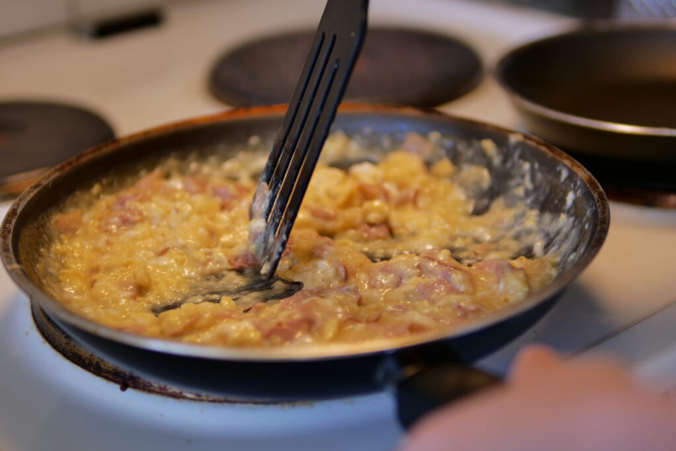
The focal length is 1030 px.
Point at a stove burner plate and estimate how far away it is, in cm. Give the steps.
Position in the image: (371, 75)
Opposite edges: (211, 73), (481, 67)
Size in the image = √((481 − 211)² + (73 − 67)²) = 270 px
Physical size ≈ 17.6 cm
Depth = focal length × physical size / size in the image = 1030 × 17.6 / 270 = 67.1 cm
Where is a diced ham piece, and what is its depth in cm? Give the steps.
Position in the image: (435, 289)
Opposite edges: (415, 291), (456, 287)
Size in the image = √((456 − 415)² + (291 − 287)²) = 41 px
Physical size ≈ 1.7 cm
Depth = focal length × physical size / size in the image = 1030 × 1.7 / 41 = 42.7 cm
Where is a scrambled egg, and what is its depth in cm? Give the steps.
Position in the image: (332, 248)
Opposite edges: (44, 260), (551, 260)
Size in the image = 551 − 44 = 507 px
Physical size ≈ 23.3 cm
Depth = focal length × physical size / size in the image = 1030 × 23.3 / 507 = 47.3 cm
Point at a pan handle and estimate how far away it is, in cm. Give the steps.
Position in the image: (432, 381)
Opposite edges: (387, 384), (498, 377)
Size in the image = √((498 − 387)² + (384 − 377)²) = 111 px
Physical size ≈ 3.7 cm
Depth = focal length × physical size / size in the image = 1030 × 3.7 / 111 = 34.3 cm
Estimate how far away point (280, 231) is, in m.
0.447
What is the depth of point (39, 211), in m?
0.466
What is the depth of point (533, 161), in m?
0.492
